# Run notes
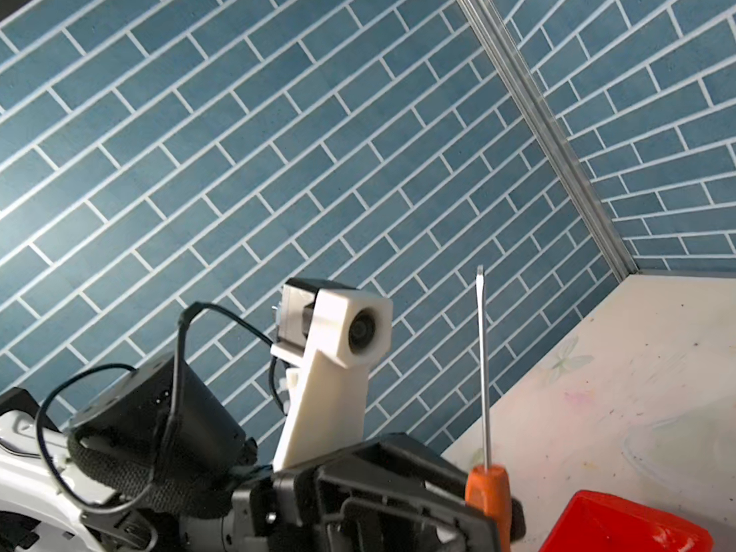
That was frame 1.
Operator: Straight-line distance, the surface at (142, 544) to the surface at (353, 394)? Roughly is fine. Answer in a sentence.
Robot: Taking depth into account, the surface at (142, 544) and the surface at (353, 394) are 15 cm apart.
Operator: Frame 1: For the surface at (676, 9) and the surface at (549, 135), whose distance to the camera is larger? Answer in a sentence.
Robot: Out of the surface at (676, 9) and the surface at (549, 135), the one further from the camera is the surface at (549, 135).
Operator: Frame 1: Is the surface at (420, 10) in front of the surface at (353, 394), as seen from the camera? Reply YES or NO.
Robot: NO
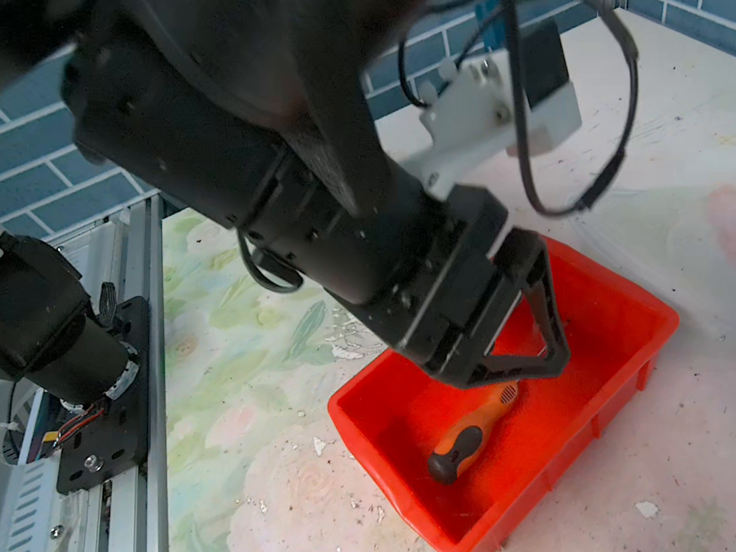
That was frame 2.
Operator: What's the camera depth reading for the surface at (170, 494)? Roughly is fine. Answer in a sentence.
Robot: In this image, the depth of the surface at (170, 494) is roughly 37 cm.
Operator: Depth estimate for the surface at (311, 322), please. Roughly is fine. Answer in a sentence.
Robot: The depth of the surface at (311, 322) is 45 cm.
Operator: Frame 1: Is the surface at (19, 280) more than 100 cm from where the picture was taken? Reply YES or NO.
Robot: NO
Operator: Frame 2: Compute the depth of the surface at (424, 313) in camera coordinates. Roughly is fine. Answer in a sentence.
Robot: The picture puts the surface at (424, 313) at a depth of 18 cm.
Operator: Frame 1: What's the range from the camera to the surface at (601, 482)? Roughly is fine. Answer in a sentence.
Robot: From where the picture was taken, the surface at (601, 482) is about 44 cm away.
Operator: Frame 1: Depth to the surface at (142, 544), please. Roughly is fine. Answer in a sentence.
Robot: The estimated depth of the surface at (142, 544) from the camera is 26 cm.
